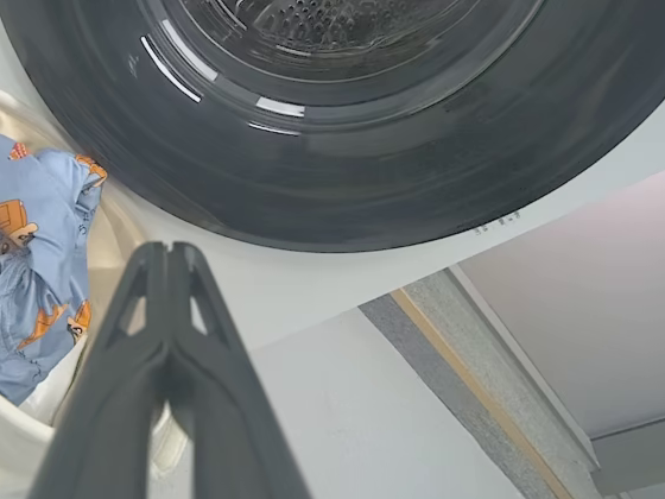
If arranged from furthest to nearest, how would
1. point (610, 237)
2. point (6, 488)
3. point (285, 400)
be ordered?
point (610, 237), point (285, 400), point (6, 488)

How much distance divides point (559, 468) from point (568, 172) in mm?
1620

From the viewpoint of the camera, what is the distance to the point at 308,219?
19.73 inches

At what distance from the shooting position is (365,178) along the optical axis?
49.1 centimetres

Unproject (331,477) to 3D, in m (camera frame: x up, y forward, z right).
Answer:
(-0.371, 1.013, -0.005)

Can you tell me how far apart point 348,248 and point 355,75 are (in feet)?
0.475

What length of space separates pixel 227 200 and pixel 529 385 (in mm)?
1631

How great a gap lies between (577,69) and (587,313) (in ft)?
5.322

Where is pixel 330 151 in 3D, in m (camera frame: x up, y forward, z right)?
(0.080, 0.487, -0.001)

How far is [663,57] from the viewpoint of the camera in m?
0.418

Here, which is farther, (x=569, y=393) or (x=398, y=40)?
(x=569, y=393)

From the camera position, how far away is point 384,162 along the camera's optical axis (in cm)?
48.5

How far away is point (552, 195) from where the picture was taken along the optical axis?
0.529 metres

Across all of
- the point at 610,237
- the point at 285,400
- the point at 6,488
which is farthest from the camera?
the point at 610,237

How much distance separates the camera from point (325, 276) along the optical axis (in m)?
0.593

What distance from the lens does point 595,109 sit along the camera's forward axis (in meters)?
0.443

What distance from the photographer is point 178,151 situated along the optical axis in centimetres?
46.8

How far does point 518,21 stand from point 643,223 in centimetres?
146.6

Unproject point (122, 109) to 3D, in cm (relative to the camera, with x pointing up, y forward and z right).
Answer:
(11.2, 44.2, -16.6)

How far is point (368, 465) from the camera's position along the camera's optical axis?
113.8 centimetres

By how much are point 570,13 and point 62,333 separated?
439mm

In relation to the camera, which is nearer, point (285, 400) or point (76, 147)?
point (76, 147)
